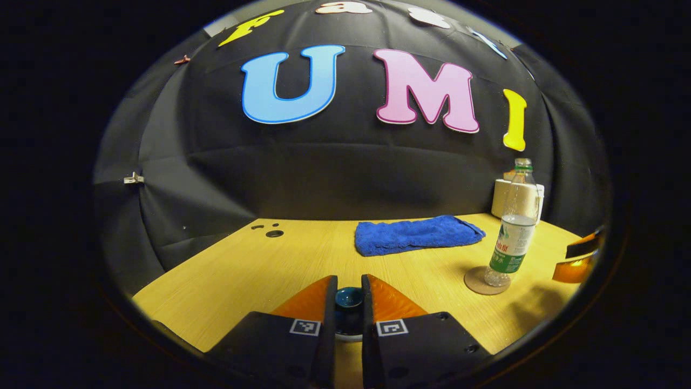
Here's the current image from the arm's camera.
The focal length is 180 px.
How far back from the lens is the surface at 370,80?
1) 36.4 centimetres 2) 126.6 centimetres 3) 236.2 centimetres 4) 67.9 centimetres
Answer: 1
How far from the camera would you say the surface at 308,315 is?
1) 15.2 centimetres 2) 30.1 centimetres 3) 7.7 centimetres
Answer: 3
Can you tell if the surface at 405,256 is closer to the camera than the surface at 401,162?
1) Yes 2) No
Answer: 1
Is the surface at 236,98 farther from the camera than the surface at 345,307?
1) Yes 2) No
Answer: 1
From the surface at 308,315, how far is the surface at 405,256?
1) 29.6 centimetres 2) 16.2 centimetres
Answer: 1
